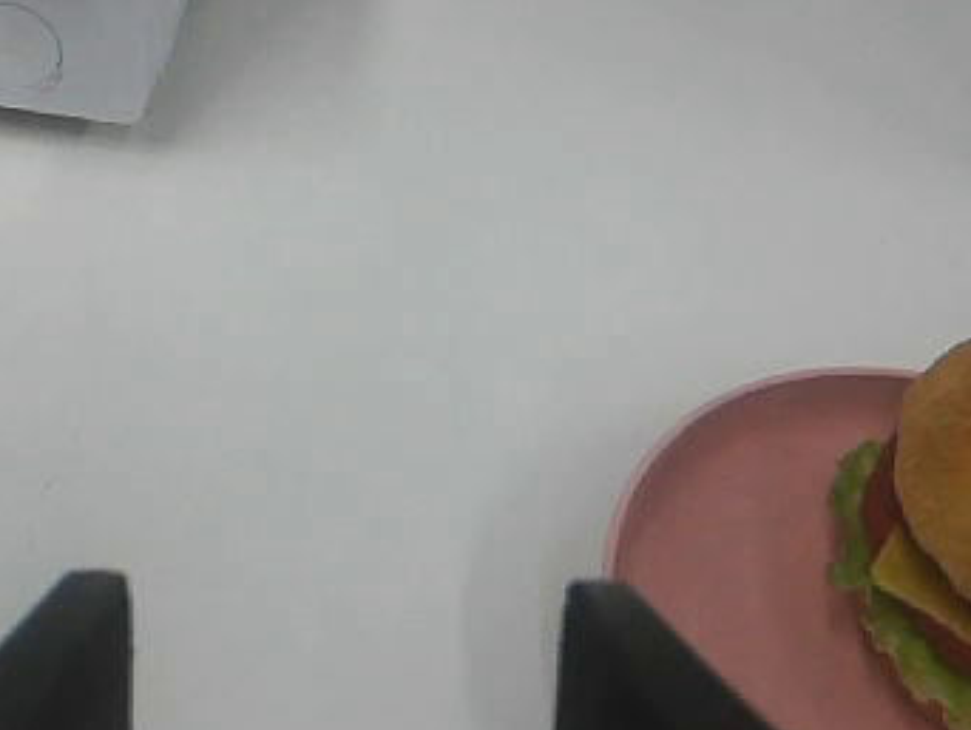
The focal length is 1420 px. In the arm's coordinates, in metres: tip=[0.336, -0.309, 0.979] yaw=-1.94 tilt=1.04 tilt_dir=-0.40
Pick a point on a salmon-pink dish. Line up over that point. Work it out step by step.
Salmon-pink dish: pixel (728, 529)
Spot straight below the gripper: below the picture
Error right in the picture ≈ 0.125 m
Error up in the picture ≈ 0.153 m
Picture right, in the arm's axes = (cos(yaw), sin(yaw)) = (cos(-1.94), sin(-1.94)) = (-0.361, -0.933)
Picture up, in the arm's axes = (-sin(yaw), cos(yaw)) = (0.933, -0.361)
Move = error right * picture right + error up * picture up = 0.125 * (-0.361, -0.933) + 0.153 * (0.933, -0.361) = (0.098, -0.172) m
Goal = tip + move = (0.336, -0.309) + (0.098, -0.172) = (0.434, -0.481) m
Length of the move = sqrt(0.098^2 + (-0.172)^2) = 0.198 m
Lined up before the move (within 0.02 m)? 0.198 >= 0.02, so no
